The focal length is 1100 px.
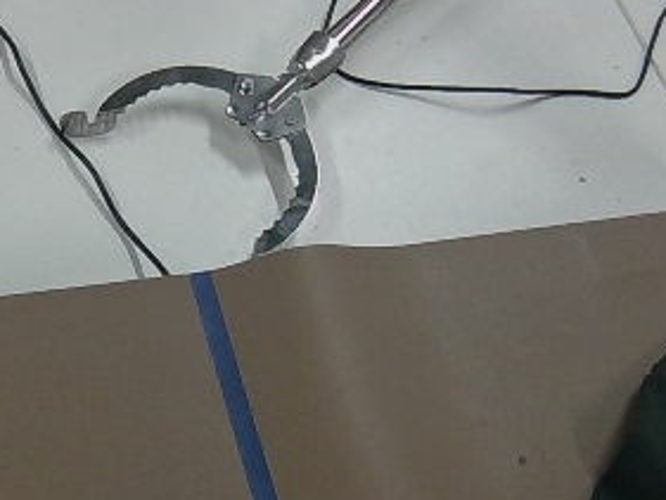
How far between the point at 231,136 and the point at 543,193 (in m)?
0.206

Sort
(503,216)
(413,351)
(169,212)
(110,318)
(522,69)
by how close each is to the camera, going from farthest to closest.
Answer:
1. (522,69)
2. (503,216)
3. (169,212)
4. (413,351)
5. (110,318)

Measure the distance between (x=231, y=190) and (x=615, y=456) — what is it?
27.2cm

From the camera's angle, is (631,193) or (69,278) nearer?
(69,278)

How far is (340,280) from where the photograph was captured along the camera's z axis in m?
0.517

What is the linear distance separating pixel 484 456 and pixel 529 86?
0.361m

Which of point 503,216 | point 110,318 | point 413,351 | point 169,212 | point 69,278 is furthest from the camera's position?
point 503,216

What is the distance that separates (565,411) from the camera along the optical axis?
518mm

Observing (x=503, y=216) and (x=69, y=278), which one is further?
(x=503, y=216)

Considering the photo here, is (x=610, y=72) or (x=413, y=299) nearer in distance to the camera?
(x=413, y=299)

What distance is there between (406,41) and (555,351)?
0.311 m

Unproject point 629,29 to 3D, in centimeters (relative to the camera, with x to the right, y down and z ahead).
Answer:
(21.1, -15.8, 84.4)

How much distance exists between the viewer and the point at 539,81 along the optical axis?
0.790 meters

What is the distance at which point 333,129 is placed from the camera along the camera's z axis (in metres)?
0.714

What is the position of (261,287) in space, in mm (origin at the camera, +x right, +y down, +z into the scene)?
(-32, 17, 503)

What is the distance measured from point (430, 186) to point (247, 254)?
137 millimetres

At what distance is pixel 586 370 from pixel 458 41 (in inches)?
12.82

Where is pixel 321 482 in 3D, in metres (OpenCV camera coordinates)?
(-0.005, 0.098, 0.462)

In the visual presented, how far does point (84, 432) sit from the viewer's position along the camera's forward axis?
444 millimetres

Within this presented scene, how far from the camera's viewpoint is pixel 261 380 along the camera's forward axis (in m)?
0.480

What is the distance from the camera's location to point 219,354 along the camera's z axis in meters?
0.481

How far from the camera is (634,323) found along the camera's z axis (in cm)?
55.8

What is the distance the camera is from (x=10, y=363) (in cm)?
45.1
